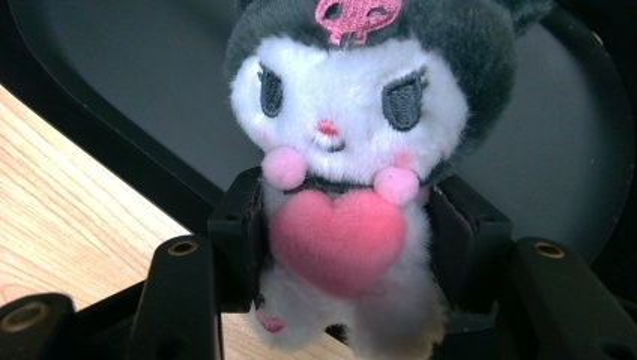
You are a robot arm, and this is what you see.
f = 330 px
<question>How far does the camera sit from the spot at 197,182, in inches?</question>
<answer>5.7 inches.</answer>
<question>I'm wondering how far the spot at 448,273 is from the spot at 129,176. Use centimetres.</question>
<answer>11.4 centimetres.</answer>
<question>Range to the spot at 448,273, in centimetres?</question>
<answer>8.0 centimetres.</answer>
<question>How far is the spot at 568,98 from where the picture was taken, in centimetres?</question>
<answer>13.2 centimetres.</answer>
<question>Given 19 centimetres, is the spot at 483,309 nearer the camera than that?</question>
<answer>Yes.</answer>
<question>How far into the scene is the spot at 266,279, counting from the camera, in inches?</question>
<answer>3.3 inches.</answer>
